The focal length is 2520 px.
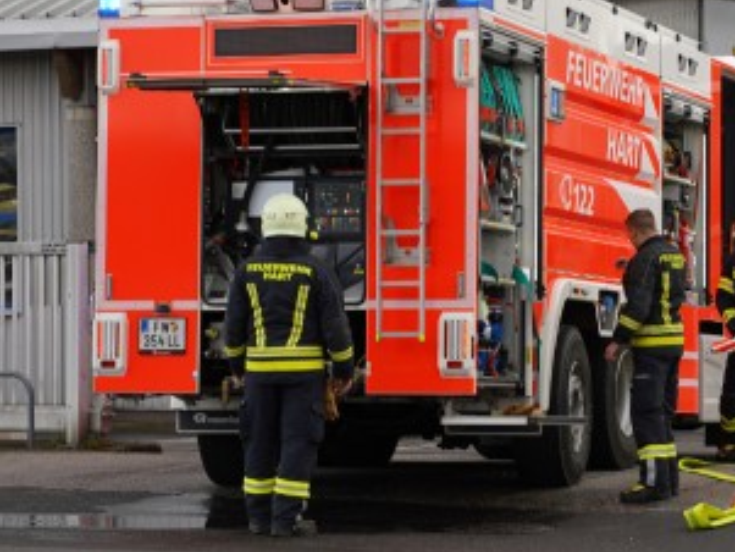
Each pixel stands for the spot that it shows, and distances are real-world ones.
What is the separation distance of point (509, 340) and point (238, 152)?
6.72ft

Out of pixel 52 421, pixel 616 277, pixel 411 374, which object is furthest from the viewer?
pixel 52 421

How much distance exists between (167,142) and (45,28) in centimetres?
1028

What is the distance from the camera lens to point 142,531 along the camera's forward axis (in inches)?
565

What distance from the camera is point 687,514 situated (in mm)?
14356

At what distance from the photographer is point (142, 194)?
15512mm

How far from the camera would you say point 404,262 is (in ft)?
48.3

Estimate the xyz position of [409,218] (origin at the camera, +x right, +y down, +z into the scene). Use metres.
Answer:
(0.24, -0.33, 14.70)

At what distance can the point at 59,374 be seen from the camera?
2120 cm

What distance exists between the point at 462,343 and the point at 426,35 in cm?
180

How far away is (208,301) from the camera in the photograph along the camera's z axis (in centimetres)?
1547

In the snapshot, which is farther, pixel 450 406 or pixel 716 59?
pixel 716 59

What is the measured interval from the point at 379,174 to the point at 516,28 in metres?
1.32

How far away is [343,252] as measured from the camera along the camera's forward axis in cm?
1544

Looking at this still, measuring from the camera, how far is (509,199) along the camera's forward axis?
50.8 ft

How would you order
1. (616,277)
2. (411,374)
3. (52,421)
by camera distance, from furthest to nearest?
(52,421) → (616,277) → (411,374)

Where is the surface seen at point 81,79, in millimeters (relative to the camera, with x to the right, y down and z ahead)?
(-2897, -1998, 25736)

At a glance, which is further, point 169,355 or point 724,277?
point 724,277

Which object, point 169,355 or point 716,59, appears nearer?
point 169,355

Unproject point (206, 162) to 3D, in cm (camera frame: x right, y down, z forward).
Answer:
(-99, -70, 1559)

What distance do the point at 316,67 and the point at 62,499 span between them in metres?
3.51

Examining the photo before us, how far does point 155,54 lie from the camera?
1526cm

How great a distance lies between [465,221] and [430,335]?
70cm
